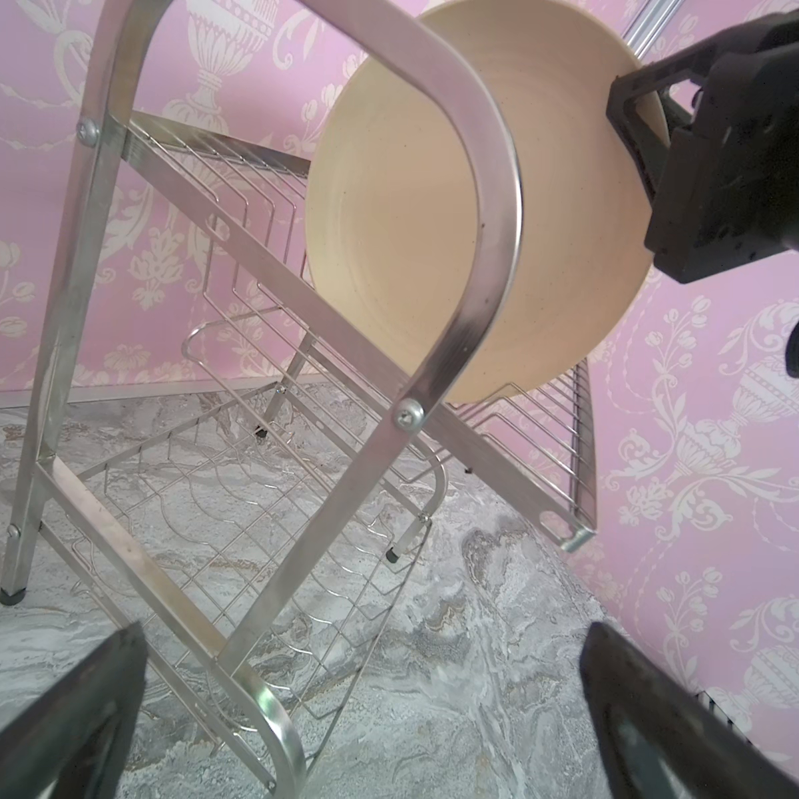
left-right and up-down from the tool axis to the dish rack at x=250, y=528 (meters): left by 0.123; down by 0.257
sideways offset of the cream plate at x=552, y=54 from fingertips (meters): right by 0.094
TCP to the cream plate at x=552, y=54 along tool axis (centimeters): 20.8
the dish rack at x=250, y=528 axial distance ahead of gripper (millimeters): 312
